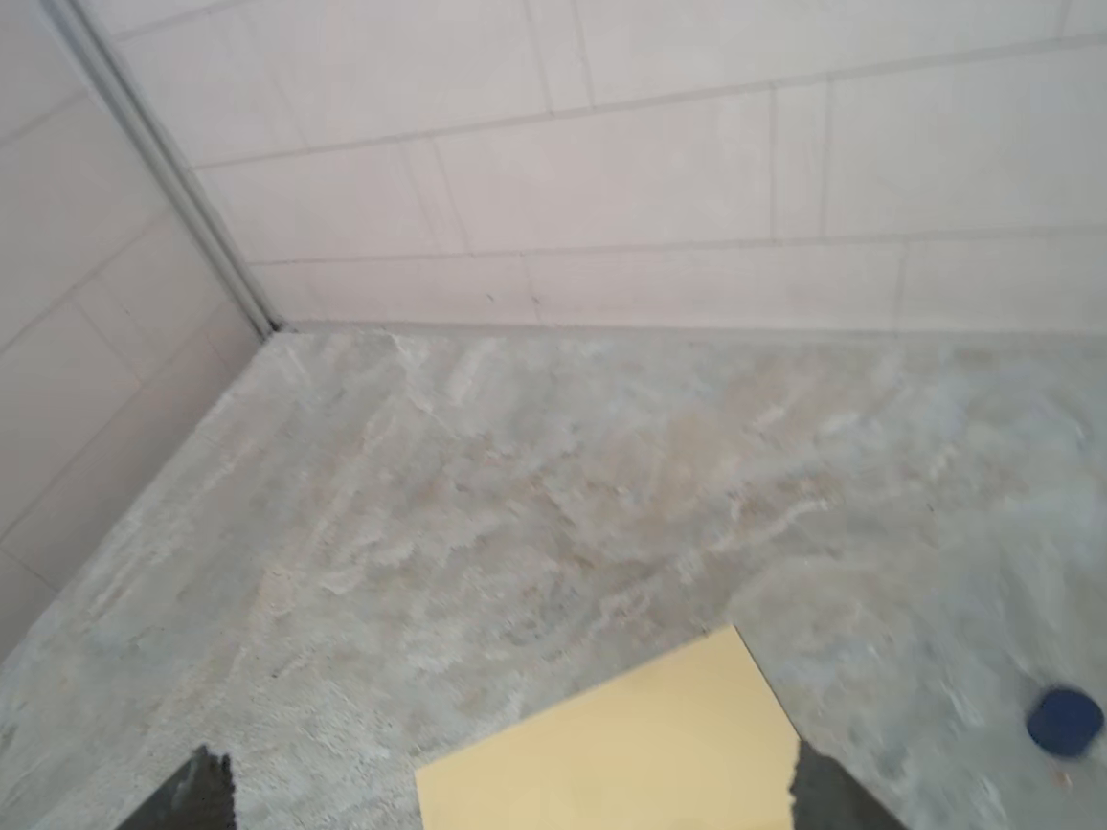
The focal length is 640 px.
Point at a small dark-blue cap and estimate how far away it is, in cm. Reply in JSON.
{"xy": [1063, 723], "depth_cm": 31.2}
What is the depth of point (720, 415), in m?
0.532
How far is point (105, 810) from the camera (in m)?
0.454
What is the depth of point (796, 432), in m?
0.498
